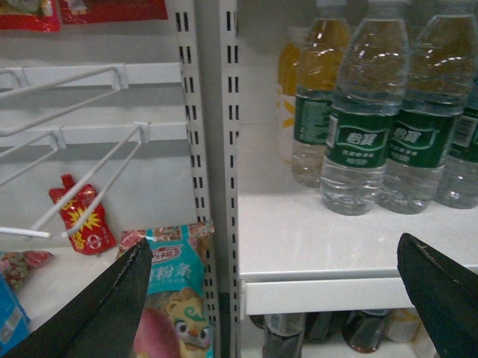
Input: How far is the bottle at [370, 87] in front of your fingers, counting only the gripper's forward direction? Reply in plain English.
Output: 20 centimetres from the fingertips.
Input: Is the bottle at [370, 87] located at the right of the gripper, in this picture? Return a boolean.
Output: True
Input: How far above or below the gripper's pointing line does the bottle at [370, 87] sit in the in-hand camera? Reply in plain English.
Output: Shift 1 centimetre up to line up.
